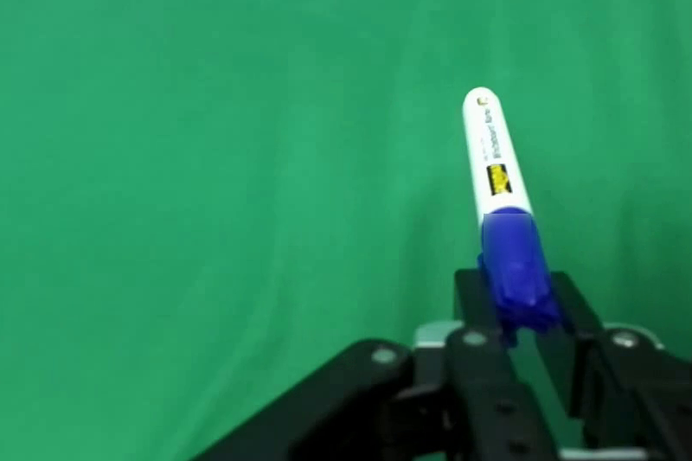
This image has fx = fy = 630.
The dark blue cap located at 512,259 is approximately 15 mm in width.
